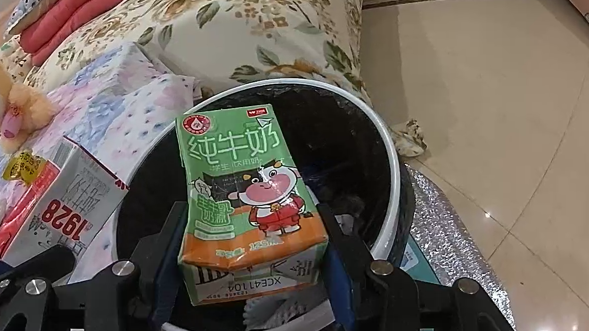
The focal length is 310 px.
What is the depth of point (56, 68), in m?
0.96
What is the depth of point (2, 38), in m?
1.27
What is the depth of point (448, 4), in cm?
109.1
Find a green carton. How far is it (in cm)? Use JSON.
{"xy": [247, 205], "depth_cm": 10.4}
